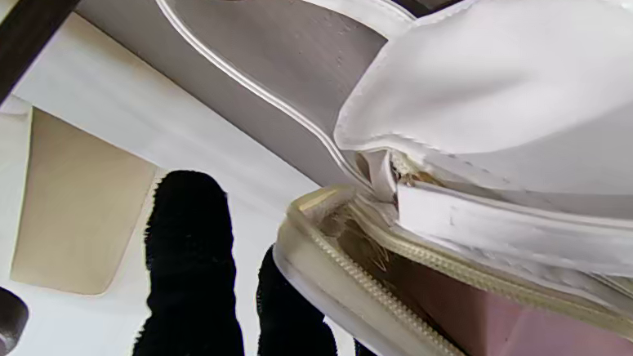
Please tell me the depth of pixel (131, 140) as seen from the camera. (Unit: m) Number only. 0.397
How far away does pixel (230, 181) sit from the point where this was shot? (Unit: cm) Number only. 45.7
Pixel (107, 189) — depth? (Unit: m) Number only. 0.387
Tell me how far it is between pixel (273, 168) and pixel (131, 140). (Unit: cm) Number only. 14.0
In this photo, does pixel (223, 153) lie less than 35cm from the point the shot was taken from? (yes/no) No.
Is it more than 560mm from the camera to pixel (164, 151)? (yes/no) No.
